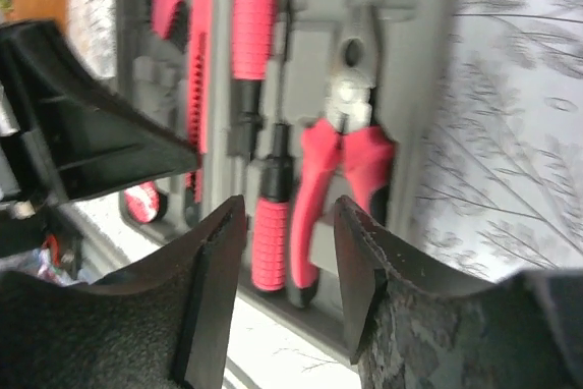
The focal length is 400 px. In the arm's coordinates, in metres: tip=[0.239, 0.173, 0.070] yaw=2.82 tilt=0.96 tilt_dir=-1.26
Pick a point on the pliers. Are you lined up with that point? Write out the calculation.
Pliers: pixel (344, 137)
Spot straight below the gripper: (349, 183)
Offset right in the image: about -0.006 m
Offset up in the image: about 0.020 m
Image right, in the arm's axes = (cos(yaw), sin(yaw)) = (cos(2.82), sin(2.82)) = (-0.949, 0.316)
Image up, in the arm's axes = (-sin(yaw), cos(yaw)) = (-0.316, -0.949)
Move = offset right * image right + offset up * image up = -0.006 * (-0.949, 0.316) + 0.020 * (-0.316, -0.949) = (-0.001, -0.021) m
Target = tip + move = (0.239, 0.173) + (-0.001, -0.021) = (0.238, 0.152) m
Distance to move = sqrt((-0.001)^2 + (-0.021)^2) = 0.021 m
Lined up (within 0.02 m)? 0.021 >= 0.02, so no
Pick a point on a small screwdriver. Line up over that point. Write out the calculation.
Small screwdriver: pixel (272, 210)
Spot straight below the gripper: (349, 183)
Offset right in the image: about -0.049 m
Offset up in the image: about -0.021 m
Image right, in the arm's axes = (cos(yaw), sin(yaw)) = (cos(2.82), sin(2.82)) = (-0.949, 0.316)
Image up, in the arm's axes = (-sin(yaw), cos(yaw)) = (-0.316, -0.949)
Move = offset right * image right + offset up * image up = -0.049 * (-0.949, 0.316) + (-0.021) * (-0.316, -0.949) = (0.053, 0.004) m
Target = tip + move = (0.239, 0.173) + (0.053, 0.004) = (0.292, 0.177) m
Distance to move = sqrt(0.053^2 + 0.004^2) = 0.053 m
Lined up before moving (within 0.02 m)? 0.053 >= 0.02, so no
